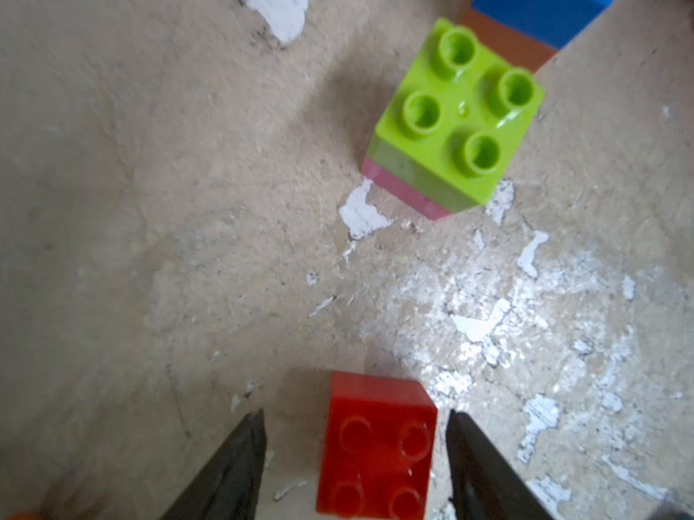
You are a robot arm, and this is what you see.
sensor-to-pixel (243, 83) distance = 11.2 cm
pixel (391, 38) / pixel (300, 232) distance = 7.3 cm
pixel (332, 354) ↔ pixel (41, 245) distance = 9.9 cm
